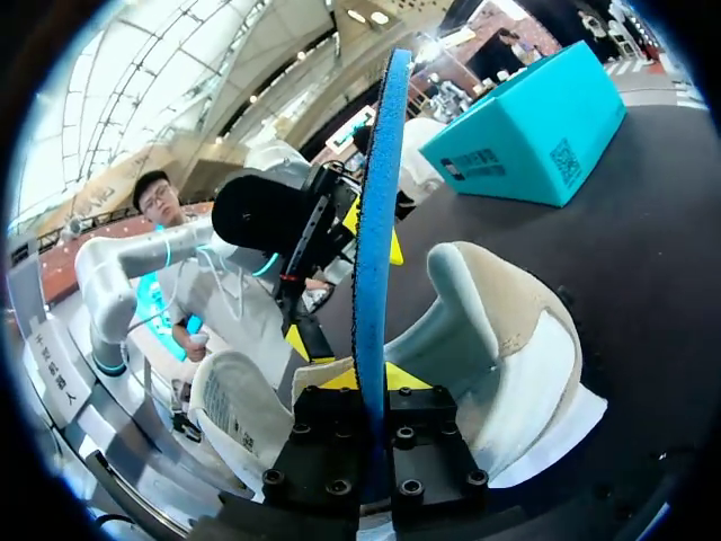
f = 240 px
Give me the depth of pixel column 310, row 117. (in m) A rough figure will do.
=> About 5.3 m.
What distance is pixel column 347, row 326 from the camera at? (in m) A rough figure will do.
=> The camera is 0.5 m from pixel column 347, row 326.
Could you check which is nearer to the camera, the insole near column 373, row 203 or pixel column 344, row 130?
=> The nearer one is the insole near column 373, row 203.
If I'm looking through this camera, how far away is pixel column 220, row 102? (in m) A rough figure will do.
=> About 3.3 m.
Which of pixel column 229, row 210 and pixel column 195, row 163 is at the front, depth-wise?
=> Pixel column 229, row 210, by the look of it.
what is distance between the insole near column 373, row 203 and pixel column 220, row 102
(in m) A rough figure will do.
=> Around 6.1 m.
